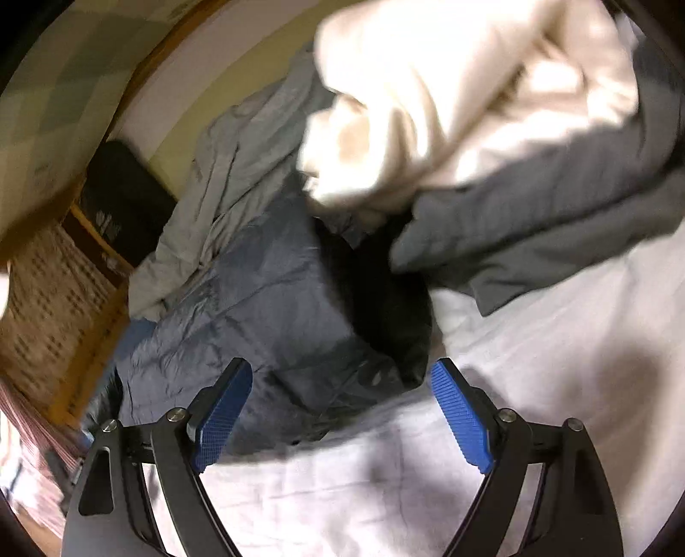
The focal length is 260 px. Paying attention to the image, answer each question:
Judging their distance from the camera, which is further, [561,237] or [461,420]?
[561,237]

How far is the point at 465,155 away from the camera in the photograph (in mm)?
128

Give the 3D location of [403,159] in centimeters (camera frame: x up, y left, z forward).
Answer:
(7.2, -3.4, 13.1)

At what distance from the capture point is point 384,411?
144mm

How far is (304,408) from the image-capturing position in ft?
0.378

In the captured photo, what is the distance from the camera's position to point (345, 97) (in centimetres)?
16.5

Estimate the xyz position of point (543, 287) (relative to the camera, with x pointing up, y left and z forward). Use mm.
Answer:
(1, -120, 123)

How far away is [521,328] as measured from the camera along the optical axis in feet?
0.396

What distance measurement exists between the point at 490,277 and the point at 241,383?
14.5 centimetres

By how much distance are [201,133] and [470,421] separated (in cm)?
101.2

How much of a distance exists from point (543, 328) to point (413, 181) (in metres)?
0.114

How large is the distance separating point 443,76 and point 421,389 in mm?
174

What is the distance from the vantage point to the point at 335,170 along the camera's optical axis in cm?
14.8

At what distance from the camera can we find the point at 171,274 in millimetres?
821

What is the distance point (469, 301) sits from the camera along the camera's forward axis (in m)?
0.155

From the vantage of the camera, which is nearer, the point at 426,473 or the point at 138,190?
the point at 426,473
